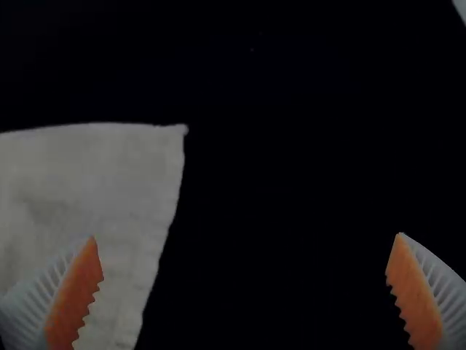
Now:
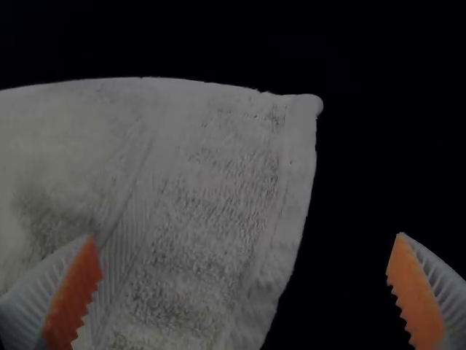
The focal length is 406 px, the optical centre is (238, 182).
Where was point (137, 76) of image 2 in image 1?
[84, 120]
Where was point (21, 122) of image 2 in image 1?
[10, 152]
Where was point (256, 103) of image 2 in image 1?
[153, 130]
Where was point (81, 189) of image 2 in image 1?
[54, 189]
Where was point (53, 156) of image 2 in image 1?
[35, 171]
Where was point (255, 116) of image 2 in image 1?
[152, 137]
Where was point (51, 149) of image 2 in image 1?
[33, 167]
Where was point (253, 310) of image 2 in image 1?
[154, 239]
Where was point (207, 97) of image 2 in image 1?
[126, 129]
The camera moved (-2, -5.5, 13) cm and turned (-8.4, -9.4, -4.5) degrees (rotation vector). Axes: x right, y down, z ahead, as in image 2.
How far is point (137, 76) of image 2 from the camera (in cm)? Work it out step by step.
Match in image 1: (84, 120)
Lens distortion: too large to triangulate
Depth by eye: about 21.7 cm
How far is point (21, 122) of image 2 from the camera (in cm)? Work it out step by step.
Match in image 1: (10, 152)
Lens distortion: too large to triangulate
Depth by eye: about 22.1 cm
